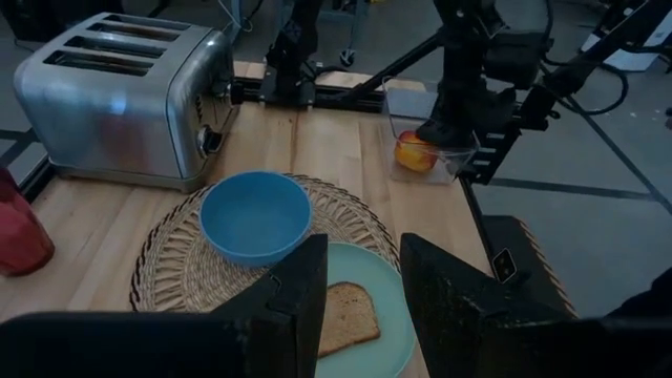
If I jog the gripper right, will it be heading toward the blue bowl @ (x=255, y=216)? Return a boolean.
false
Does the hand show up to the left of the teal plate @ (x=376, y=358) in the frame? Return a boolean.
true
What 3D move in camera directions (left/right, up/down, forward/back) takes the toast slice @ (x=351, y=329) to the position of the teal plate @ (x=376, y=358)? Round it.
0.03 m right; 0.03 m down; 0.02 m back
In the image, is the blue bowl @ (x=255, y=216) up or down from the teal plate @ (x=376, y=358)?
up
